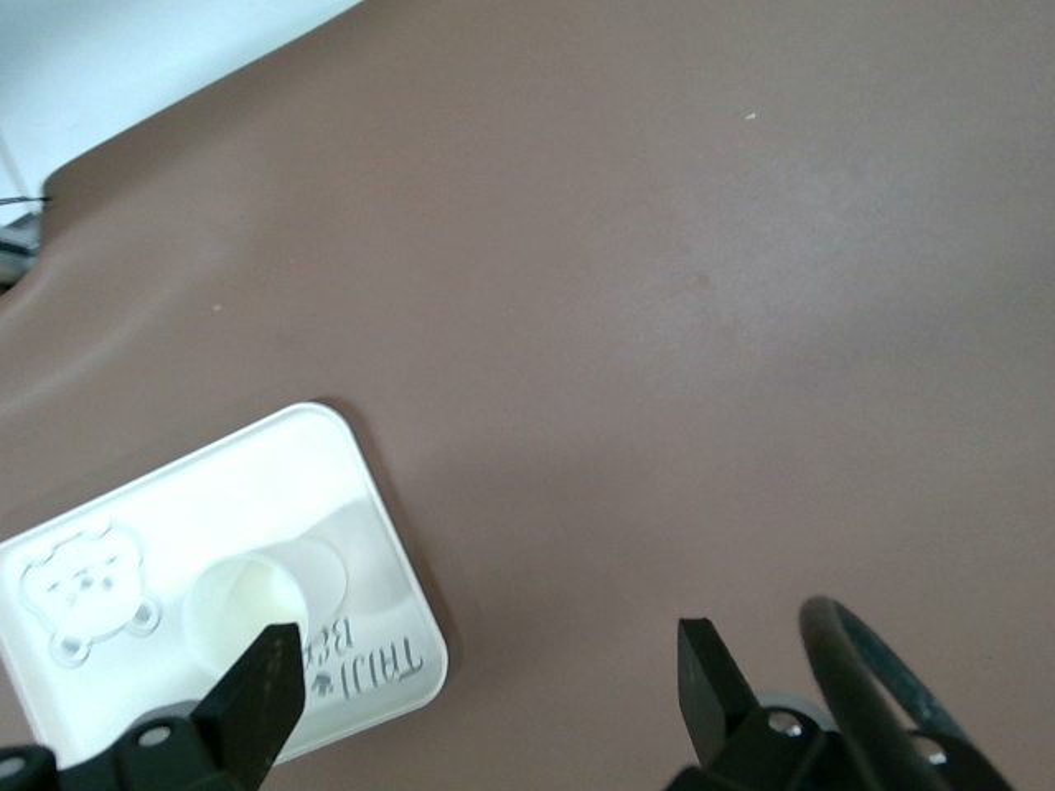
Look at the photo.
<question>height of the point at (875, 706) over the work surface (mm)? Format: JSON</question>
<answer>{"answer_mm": 321}</answer>
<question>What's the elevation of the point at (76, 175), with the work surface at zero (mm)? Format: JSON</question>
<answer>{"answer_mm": 0}</answer>
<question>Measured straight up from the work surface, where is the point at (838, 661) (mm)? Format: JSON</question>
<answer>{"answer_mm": 312}</answer>
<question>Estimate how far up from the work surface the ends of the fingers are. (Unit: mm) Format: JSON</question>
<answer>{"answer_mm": 261}</answer>
